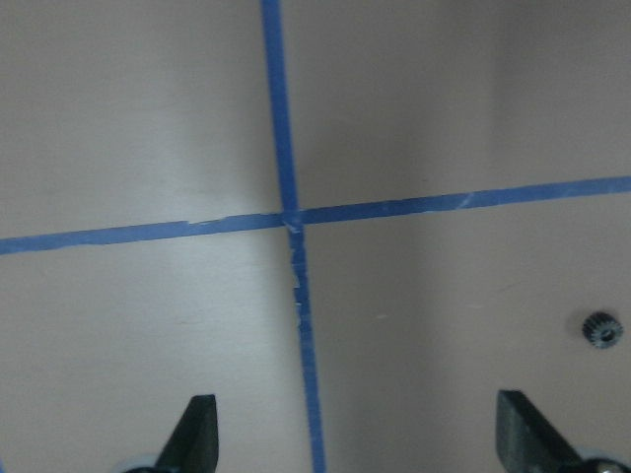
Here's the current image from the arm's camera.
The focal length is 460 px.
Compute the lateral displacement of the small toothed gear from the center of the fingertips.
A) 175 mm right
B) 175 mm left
A)
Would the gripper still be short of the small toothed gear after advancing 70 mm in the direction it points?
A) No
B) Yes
B)
